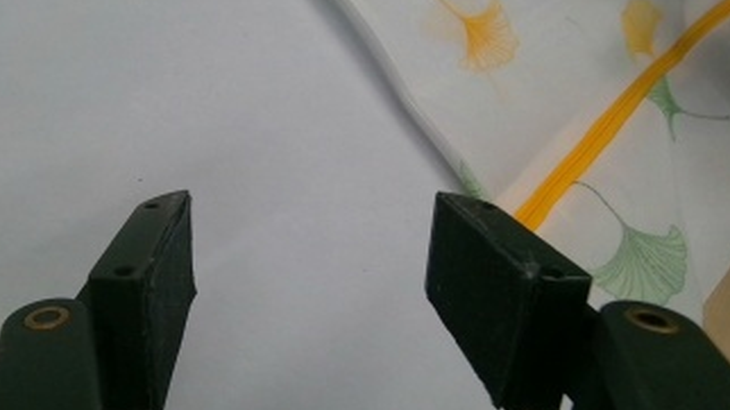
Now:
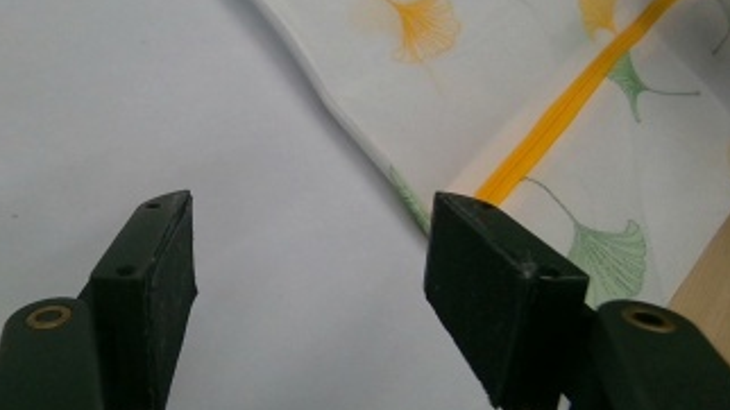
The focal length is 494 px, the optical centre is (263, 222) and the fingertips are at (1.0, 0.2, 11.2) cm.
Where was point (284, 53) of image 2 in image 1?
[367, 54]
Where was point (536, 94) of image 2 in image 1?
[584, 107]
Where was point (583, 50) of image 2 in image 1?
[626, 71]
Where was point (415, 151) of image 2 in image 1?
[483, 150]
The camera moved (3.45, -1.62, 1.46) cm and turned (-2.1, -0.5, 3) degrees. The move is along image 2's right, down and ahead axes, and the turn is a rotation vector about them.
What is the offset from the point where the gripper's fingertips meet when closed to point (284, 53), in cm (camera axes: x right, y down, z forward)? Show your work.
Match in image 1: (367, 54)
Lens distortion: small
With the camera's turn undone = (367, 54) rotated by (2.1, 0.5, -3) degrees = (363, 28)
Disparity in x = 363 - 284 = 79 px
Pixels from centre = 363 - 263 = 100 px
Depth = (focal length * move right - pixels from centre * move ahead) / disparity = (494 * 3.45 - 100 * 1.46) / 79 = (1704.3 - 146) / 79 = 1558.3 / 79 = 19.7 cm
Right of the camera = (x - centre x) * depth / focal length = (284 - 263) * 19.7 / 494 = 0.8 cm
Down from the camera = (y - centre y) * depth / focal length = (53 - 222) * 19.7 / 494 = -6.7 cm
From the fingertips = (right, down, depth) - fingertips = (0.8, -6.7, 19.7) - (1.0, 0.2, 11.2) = (-0.2, -6.9, 8.5) cm
Between the fingers? no
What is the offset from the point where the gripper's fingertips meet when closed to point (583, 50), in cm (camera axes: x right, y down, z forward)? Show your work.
Match in image 1: (626, 71)
Lens distortion: small
With the camera's turn undone = (626, 71) rotated by (2.1, 0.5, -3) degrees = (628, 31)
Disparity in x = 628 - 583 = 45 px
Pixels from centre = 628 - 263 = 365 px
Depth = (focal length * move right - pixels from centre * move ahead) / disparity = (494 * 3.45 - 365 * 1.46) / 45 = (1704.3 - 532.9) / 45 = 1171.4 / 45 = 26.0 cm
Right of the camera: about 17.1 cm
Down from the camera: about -9.1 cm
From the fingertips = (right, down, depth) - fingertips = (17.1, -9.1, 26.0) - (1.0, 0.2, 11.2) = (16.1, -9.3, 14.8) cm
Between the fingers? no
